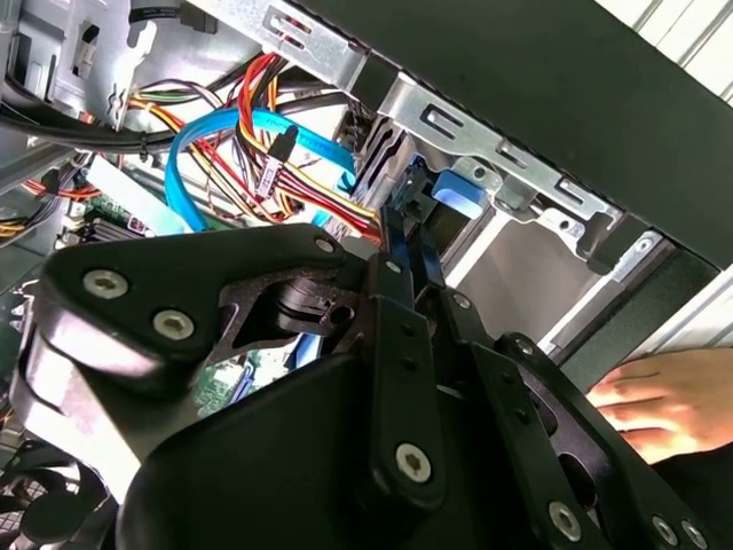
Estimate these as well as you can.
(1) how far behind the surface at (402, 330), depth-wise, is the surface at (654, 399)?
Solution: The surface at (654, 399) sits 28 cm further back.
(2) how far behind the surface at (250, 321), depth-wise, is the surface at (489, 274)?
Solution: The surface at (489, 274) sits 16 cm further back.
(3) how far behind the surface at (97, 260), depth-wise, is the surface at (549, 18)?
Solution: The surface at (549, 18) sits 3 cm further back.
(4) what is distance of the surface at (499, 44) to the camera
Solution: 11 cm or so.
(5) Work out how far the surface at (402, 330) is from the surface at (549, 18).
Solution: Just about 8 cm.
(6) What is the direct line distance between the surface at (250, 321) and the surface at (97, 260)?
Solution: I get 4 cm.
